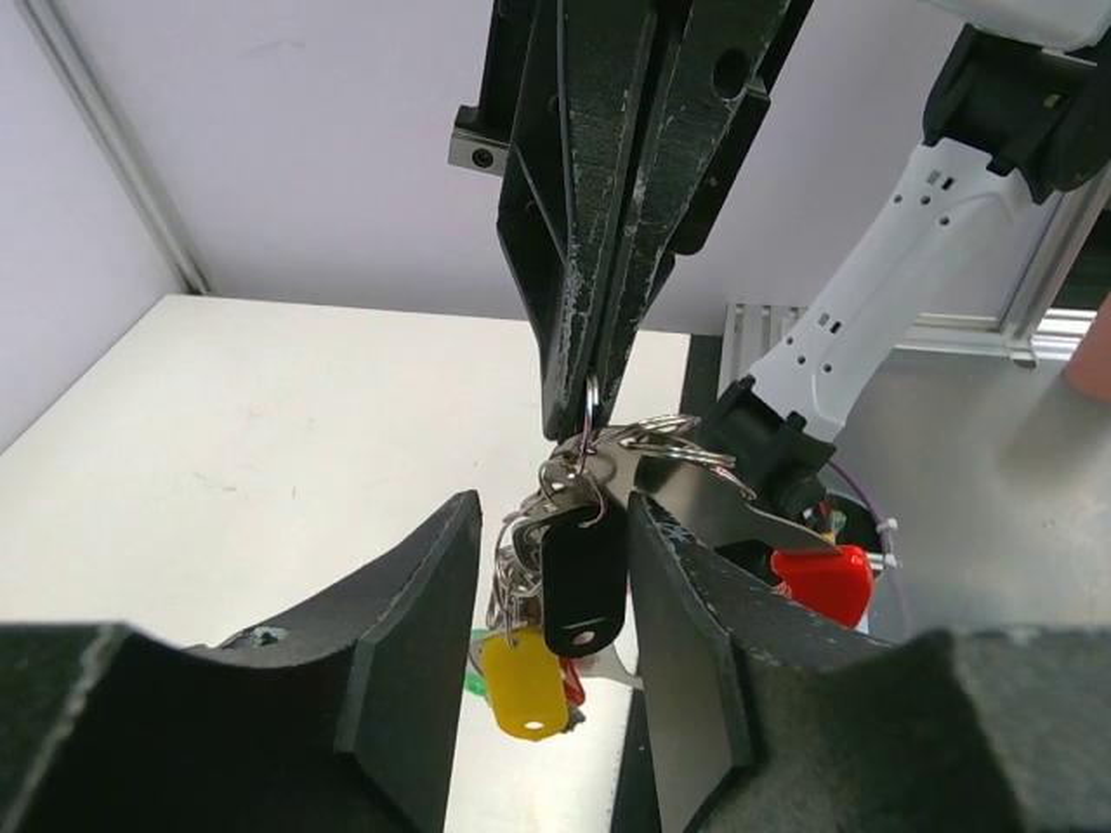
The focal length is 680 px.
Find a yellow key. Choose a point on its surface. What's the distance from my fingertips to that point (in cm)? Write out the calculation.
Where the fingertips would meet: at (552, 505), depth ~ 14.9 cm
Yellow key: at (526, 698), depth ~ 19.0 cm
Forward = object depth - fingertip depth = 19.0 - 14.9 = 4.1 cm
Right of the fingertips ~ -0.8 cm
Down from the fingertips ~ 5.9 cm
Straight-line distance = sqrt(forward**2 + right**2 + down**2) = sqrt(4.1**2 + (-0.8)**2 + 5.9**2) = 7.2 cm
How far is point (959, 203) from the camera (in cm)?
39.8
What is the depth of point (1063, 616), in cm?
49.2
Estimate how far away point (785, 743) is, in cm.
5.4
